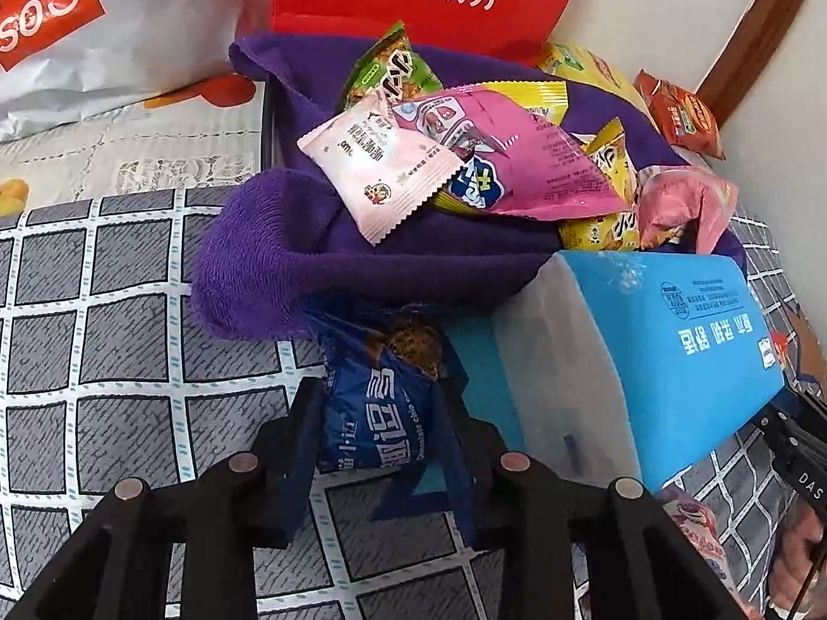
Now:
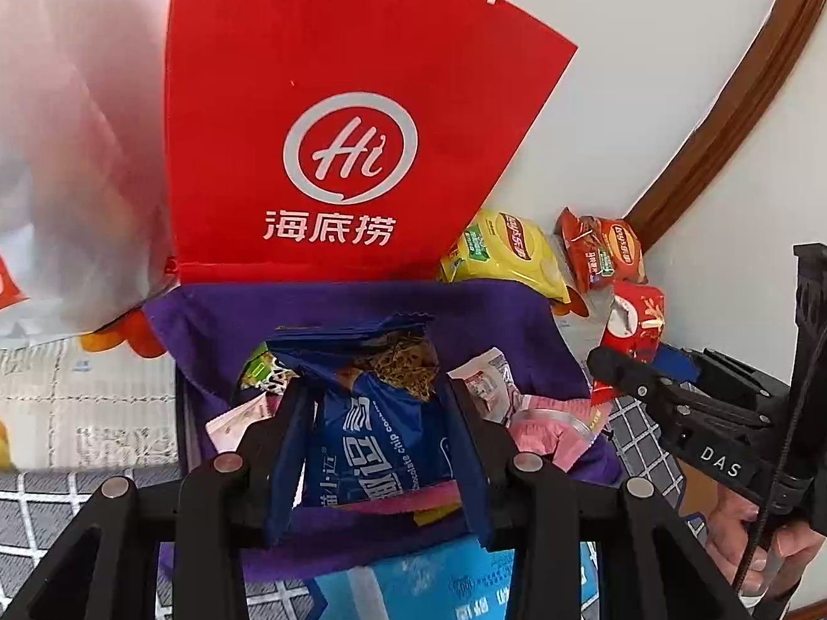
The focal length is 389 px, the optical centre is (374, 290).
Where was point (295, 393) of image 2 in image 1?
on the gripper
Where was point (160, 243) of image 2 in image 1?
[250, 16]
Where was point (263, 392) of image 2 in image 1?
[376, 94]
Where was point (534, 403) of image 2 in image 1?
[664, 169]
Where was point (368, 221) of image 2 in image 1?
out of view
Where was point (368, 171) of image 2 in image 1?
out of view
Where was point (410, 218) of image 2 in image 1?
out of view
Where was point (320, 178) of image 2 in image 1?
out of view
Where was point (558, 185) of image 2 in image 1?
[632, 41]
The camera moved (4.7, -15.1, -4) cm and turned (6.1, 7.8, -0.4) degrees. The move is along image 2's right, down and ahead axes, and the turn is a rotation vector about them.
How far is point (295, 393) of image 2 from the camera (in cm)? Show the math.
In image 1: it moves with the camera, so can't triangulate
Depth: about 10.5 cm
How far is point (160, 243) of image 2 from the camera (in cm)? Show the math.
In image 1: (250, 16)
Lens distortion: too large to triangulate
Depth: about 28.2 cm
